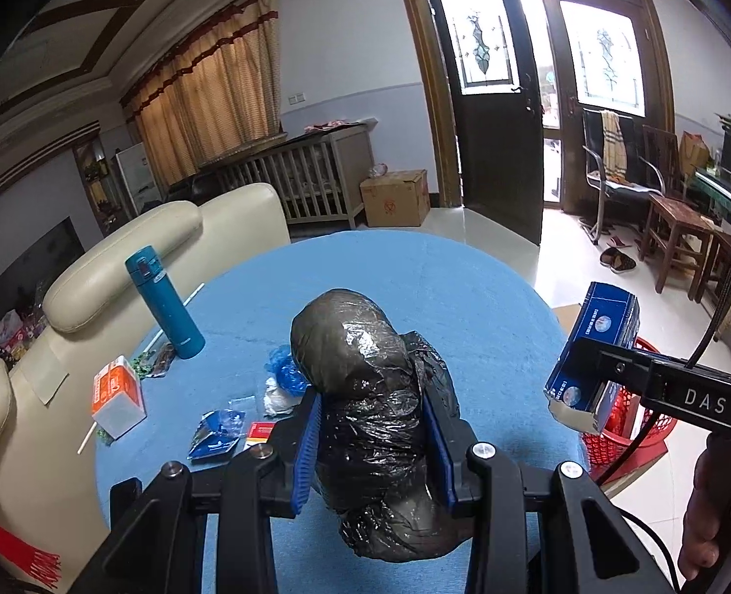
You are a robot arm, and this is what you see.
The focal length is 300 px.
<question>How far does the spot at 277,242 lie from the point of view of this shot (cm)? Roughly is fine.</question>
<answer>about 106 centimetres</answer>
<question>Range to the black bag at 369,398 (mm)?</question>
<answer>about 100 millimetres</answer>
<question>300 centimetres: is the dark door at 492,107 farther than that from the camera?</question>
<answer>nope</answer>
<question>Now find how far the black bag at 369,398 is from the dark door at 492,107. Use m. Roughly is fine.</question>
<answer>about 2.14 metres</answer>
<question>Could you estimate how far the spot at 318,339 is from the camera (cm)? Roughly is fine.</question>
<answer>about 11 centimetres</answer>
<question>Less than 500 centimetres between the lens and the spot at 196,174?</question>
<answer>yep</answer>
